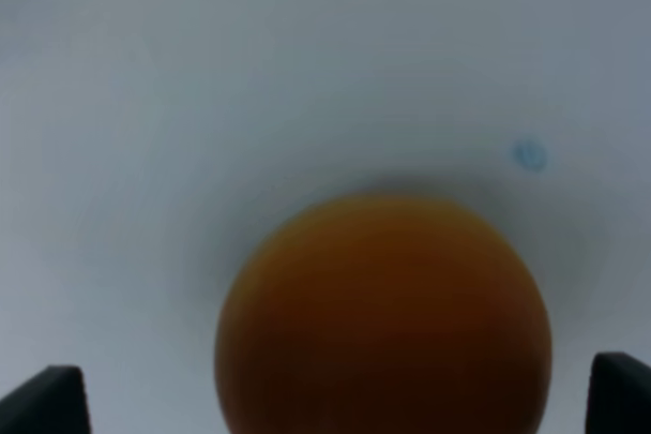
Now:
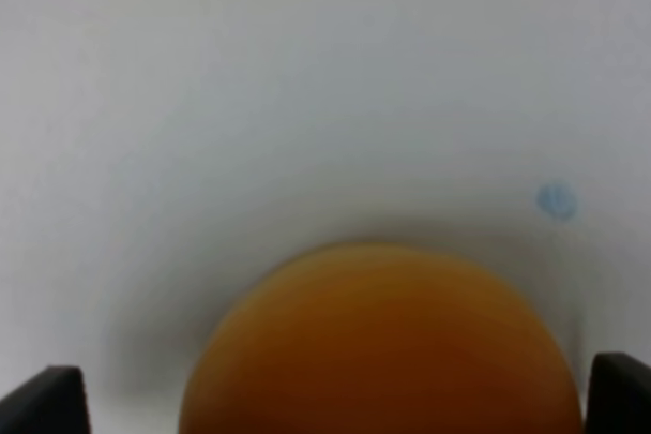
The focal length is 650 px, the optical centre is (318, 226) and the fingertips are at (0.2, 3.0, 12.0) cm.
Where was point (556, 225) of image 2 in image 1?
[530, 176]
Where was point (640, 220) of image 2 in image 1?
[604, 169]
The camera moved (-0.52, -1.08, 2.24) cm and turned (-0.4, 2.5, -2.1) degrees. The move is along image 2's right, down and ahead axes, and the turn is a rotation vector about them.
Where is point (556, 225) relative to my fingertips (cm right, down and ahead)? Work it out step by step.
In image 1: (530, 176)
Lens distortion: small
With the camera's turn undone = (530, 176) rotated by (0.4, -2.5, 2.1) degrees = (501, 179)
Shift in x = 501 − 556 = -55 px
Pixels from centre = 501 − 318 = 183 px
Depth = (focal length × move right − pixels from centre × move ahead) ÷ shift = (650 × (-0.52) − 183 × 2.24) ÷ (-55) = (-338 − 409.92) ÷ (-55) = -747.92 ÷ (-55) = 13.6 cm
Right of the camera = (x − centre x) × depth ÷ focal length = (556 − 318) × 13.6 ÷ 650 = 5.0 cm
Down from the camera = (y − centre y) × depth ÷ focal length = (225 − 226) × 13.6 ÷ 650 = 0.0 cm
Offset = (right, down, depth) − fingertips = (5.0, 0.0, 13.6) − (0.2, 3.0, 12.0) = (4.8, -3.0, 1.6) cm
Between the fingers? no
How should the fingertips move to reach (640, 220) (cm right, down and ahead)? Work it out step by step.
In image 1: (604, 169)
Lens distortion: small
With the camera's turn undone = (604, 169) rotated by (0.4, -2.5, 2.1) degrees = (573, 175)
Shift in x = 573 − 640 = -67 px
Pixels from centre = 573 − 318 = 255 px
Depth = (focal length × move right − pixels from centre × move ahead) ÷ shift = (650 × (-0.52) − 255 × 2.24) ÷ (-67) = (-338 − 571.2) ÷ (-67) = -909.2 ÷ (-67) = 13.6 cm
Right of the camera = (x − centre x) × depth ÷ focal length = (640 − 318) × 13.6 ÷ 650 = 6.7 cm
Down from the camera = (y − centre y) × depth ÷ focal length = (220 − 226) × 13.6 ÷ 650 = -0.1 cm
Offset = (right, down, depth) − fingertips = (6.7, -0.1, 13.6) − (0.2, 3.0, 12.0) = (6.5, -3.1, 1.6) cm
Between the fingers? no
